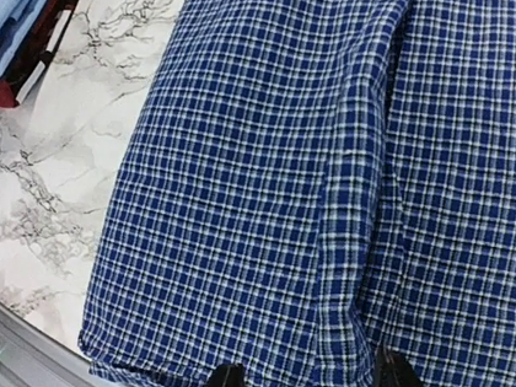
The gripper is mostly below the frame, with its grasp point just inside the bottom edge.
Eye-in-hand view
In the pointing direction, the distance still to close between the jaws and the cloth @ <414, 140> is 8 cm.
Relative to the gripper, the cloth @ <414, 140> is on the right.
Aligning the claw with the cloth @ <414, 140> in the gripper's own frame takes 5 cm right and 3 cm up.
